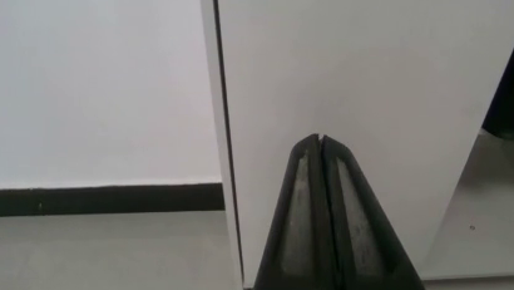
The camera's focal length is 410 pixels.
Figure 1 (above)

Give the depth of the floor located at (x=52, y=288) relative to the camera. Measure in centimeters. About 77.6 centimeters.
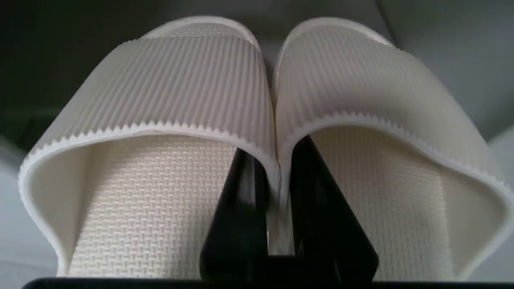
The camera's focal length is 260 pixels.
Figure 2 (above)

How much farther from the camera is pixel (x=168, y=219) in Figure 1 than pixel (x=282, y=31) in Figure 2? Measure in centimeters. 51.4 centimeters.
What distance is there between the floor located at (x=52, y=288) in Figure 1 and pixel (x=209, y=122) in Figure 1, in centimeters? About 43.0 centimeters.
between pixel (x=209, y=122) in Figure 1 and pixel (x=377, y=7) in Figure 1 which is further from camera Pixel (x=209, y=122) in Figure 1.
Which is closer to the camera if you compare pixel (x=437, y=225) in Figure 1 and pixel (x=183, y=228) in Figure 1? Pixel (x=437, y=225) in Figure 1.
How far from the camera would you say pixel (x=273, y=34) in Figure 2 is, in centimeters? About 36.6 centimeters.
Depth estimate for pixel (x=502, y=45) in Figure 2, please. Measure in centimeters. About 30.6 centimeters.
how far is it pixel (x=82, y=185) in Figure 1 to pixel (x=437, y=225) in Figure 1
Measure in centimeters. About 68.6 centimeters.
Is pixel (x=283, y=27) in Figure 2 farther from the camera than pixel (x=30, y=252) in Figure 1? No.
